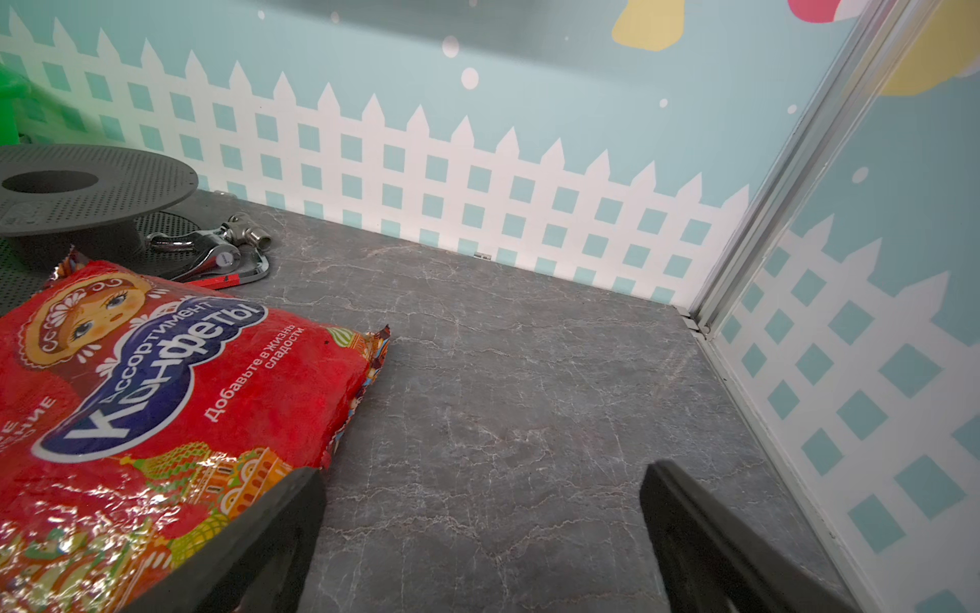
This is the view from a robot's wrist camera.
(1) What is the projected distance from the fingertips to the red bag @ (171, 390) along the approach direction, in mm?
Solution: Still 73mm.
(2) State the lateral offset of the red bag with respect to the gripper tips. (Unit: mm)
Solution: Close to 160mm to the left.
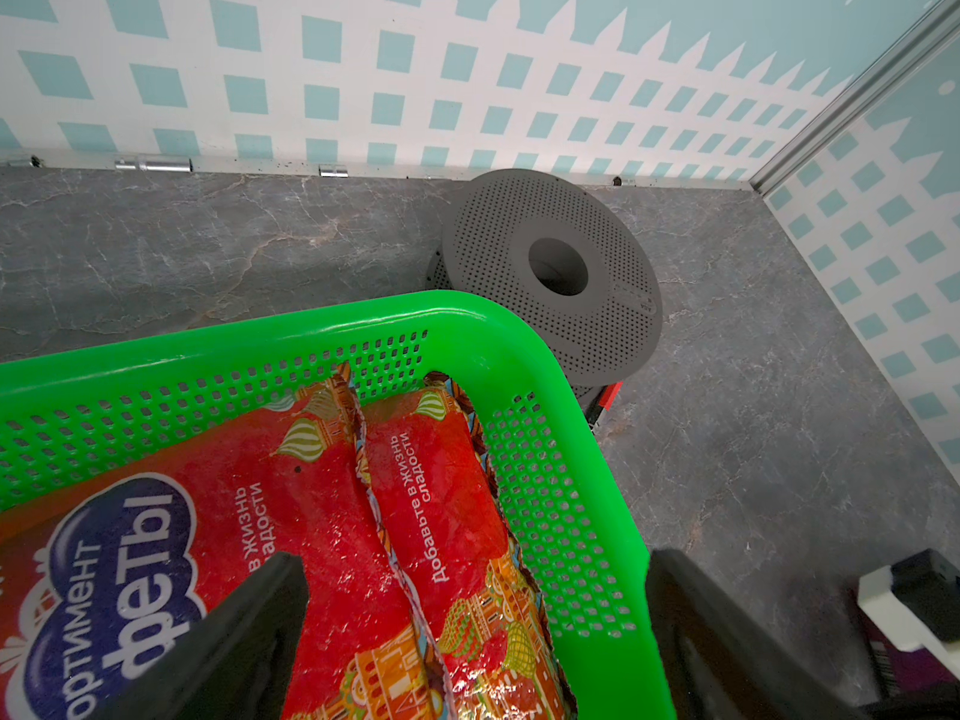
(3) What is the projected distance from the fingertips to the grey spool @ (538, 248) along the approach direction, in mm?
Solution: Still 277mm.
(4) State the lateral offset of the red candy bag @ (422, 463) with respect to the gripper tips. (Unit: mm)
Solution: Close to 27mm to the left.
